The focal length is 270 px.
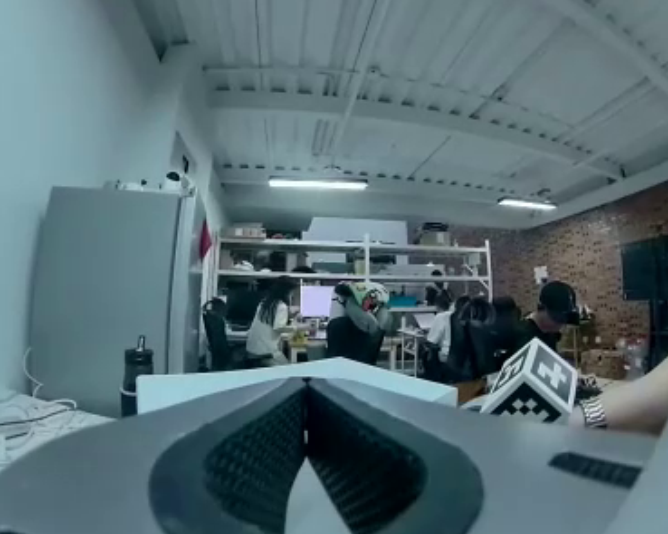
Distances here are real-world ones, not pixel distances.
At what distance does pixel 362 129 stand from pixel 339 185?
0.700m

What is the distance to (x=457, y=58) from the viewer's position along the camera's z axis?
5.623ft

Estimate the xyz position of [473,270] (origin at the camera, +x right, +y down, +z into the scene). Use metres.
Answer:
(2.172, 0.075, 4.094)

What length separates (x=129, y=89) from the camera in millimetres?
1113

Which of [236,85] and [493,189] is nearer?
[236,85]

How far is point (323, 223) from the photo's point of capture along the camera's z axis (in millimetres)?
4192

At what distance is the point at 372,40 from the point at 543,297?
1751 mm

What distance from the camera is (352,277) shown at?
137.09 inches

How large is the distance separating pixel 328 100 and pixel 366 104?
0.350 meters

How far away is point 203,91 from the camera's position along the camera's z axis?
1.812 meters

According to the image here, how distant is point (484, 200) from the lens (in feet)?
13.642

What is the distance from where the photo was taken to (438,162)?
11.174 ft

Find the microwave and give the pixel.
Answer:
[263,382]

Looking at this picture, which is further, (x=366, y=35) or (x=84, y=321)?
(x=366, y=35)

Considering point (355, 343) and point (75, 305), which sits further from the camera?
point (355, 343)

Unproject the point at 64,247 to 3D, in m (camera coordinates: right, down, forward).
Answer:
(-0.883, -0.051, 0.653)

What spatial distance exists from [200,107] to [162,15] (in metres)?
0.749

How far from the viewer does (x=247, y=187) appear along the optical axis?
12.552 ft
